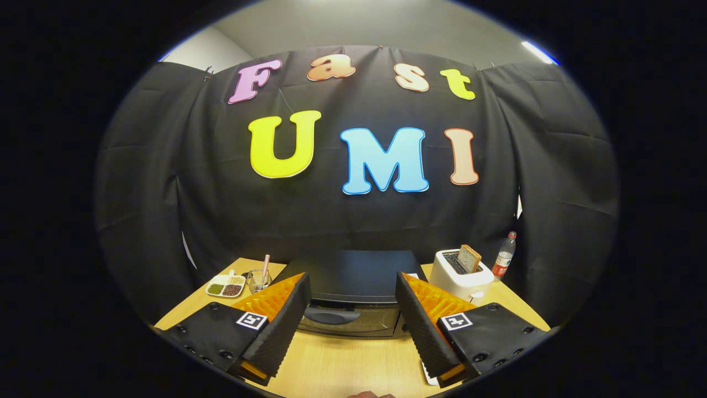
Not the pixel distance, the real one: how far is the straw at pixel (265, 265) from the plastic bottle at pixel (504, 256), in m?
around 0.823 m
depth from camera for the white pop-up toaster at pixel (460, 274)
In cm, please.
around 37.9 cm
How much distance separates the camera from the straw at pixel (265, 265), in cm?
around 50.2 cm
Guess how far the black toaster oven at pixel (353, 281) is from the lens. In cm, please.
around 34.1 cm
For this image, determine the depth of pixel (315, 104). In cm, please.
around 68.8 cm
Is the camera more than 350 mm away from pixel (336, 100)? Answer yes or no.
yes
